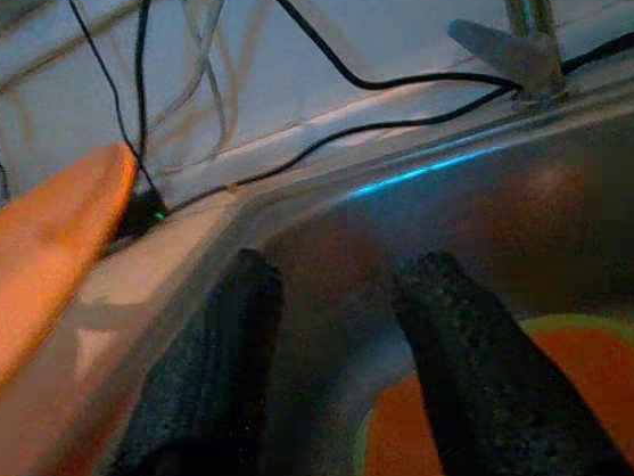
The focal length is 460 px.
Of point [343, 437] and point [235, 93], the more remote from the camera is point [235, 93].
The z-distance from the camera to point [350, 385] is 15 in.
In this image, the depth of point [362, 363] is roughly 15 in.
From the viewpoint of this photo, point [181, 155] is 19 in away.
The distance from the camera to point [117, 317] comes out to 13 in.
